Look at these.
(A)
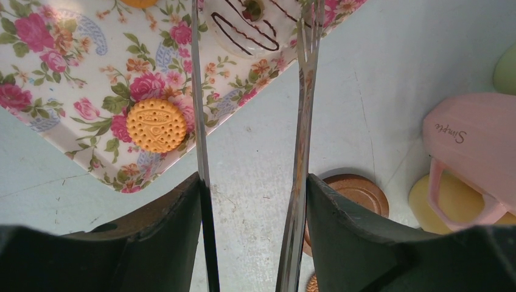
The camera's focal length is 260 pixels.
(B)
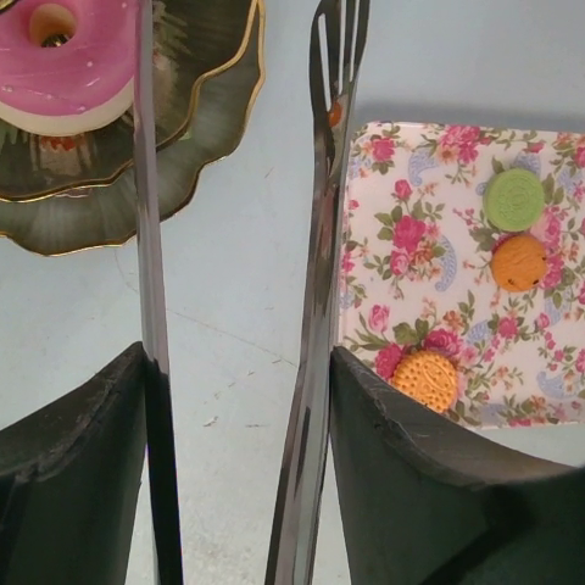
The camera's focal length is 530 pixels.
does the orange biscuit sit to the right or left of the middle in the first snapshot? left
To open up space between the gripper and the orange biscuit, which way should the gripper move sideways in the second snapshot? left
